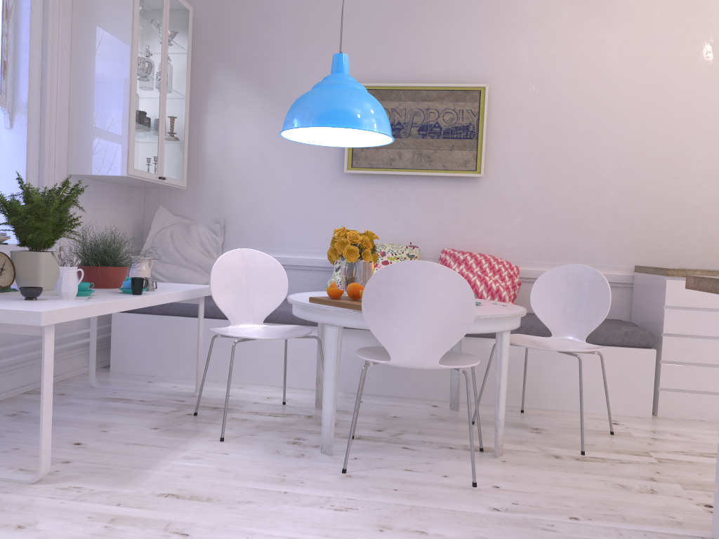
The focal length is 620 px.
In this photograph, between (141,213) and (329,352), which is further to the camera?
(141,213)

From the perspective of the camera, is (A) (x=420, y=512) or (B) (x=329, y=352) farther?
(B) (x=329, y=352)

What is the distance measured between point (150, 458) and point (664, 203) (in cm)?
351

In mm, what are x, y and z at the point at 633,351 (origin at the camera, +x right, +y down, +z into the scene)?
(1537, 462, 3491)

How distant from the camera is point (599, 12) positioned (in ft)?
13.7

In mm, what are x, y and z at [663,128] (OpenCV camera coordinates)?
(2016, -932, 4124)

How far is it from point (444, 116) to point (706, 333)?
2119 millimetres

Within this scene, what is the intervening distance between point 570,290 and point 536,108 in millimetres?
1534

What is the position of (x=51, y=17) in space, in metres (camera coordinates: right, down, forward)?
(-1.76, -1.44, 3.56)

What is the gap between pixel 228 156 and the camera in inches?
181

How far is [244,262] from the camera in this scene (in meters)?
3.25

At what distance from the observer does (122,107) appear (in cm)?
371

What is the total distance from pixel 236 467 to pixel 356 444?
1.91 feet

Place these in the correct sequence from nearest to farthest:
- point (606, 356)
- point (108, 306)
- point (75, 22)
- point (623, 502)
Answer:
1. point (623, 502)
2. point (108, 306)
3. point (606, 356)
4. point (75, 22)

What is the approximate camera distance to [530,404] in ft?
11.8

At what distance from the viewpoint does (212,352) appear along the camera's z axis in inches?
153

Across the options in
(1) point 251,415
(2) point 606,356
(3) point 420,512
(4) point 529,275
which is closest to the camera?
(3) point 420,512

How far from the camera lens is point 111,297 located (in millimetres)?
2633

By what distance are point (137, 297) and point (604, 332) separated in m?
2.50

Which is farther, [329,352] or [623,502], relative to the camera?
[329,352]

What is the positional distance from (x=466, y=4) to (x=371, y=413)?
286 cm

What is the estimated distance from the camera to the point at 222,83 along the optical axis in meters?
4.59

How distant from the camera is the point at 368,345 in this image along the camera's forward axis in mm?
3726
